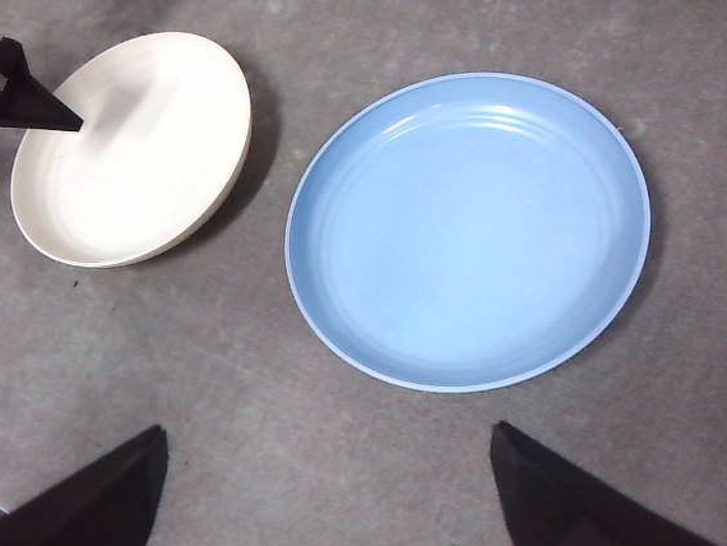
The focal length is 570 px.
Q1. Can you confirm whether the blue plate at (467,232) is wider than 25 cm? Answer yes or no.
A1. No

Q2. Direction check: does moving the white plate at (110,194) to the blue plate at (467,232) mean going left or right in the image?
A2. Right

